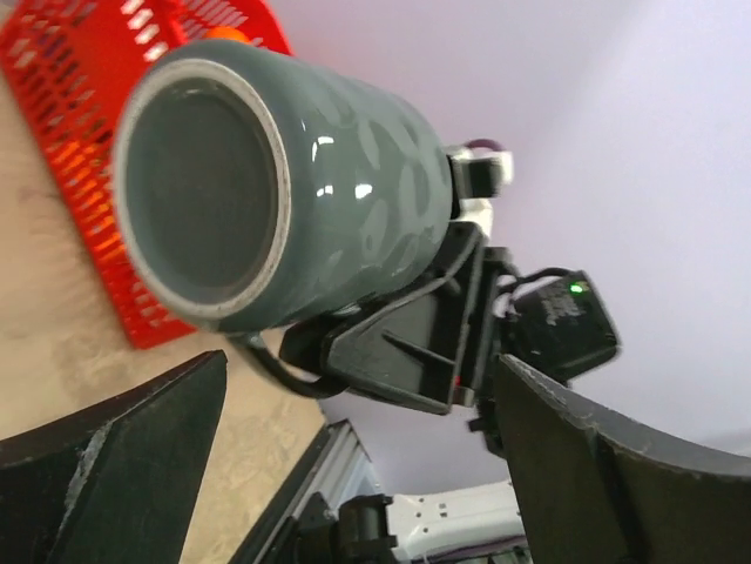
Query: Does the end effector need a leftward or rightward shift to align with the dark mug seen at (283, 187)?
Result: Left
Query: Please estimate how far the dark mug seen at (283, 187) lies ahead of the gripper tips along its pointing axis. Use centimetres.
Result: Around 1.8 centimetres
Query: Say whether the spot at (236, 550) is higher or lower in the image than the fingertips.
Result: Lower
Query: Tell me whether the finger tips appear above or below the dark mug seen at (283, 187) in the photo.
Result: Below
